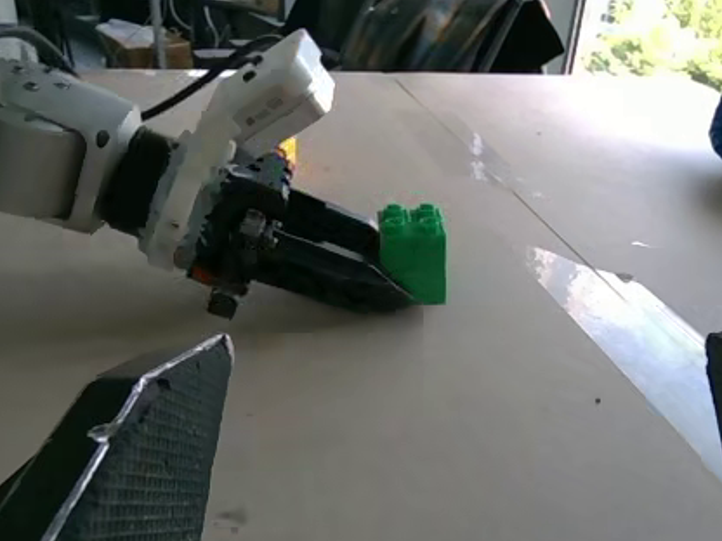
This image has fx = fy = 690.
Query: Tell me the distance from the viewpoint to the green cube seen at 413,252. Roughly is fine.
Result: 0.34 m.
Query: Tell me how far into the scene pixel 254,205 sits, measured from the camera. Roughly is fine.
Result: 0.30 m.
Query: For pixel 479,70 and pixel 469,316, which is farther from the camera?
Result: Pixel 479,70.
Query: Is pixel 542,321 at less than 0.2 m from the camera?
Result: No.
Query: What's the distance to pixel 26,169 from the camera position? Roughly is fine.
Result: 0.29 m.
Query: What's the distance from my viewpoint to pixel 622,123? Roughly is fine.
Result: 0.68 m.
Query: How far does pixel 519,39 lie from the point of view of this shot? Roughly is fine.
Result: 0.98 m.
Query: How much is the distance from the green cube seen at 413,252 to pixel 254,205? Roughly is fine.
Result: 0.08 m.
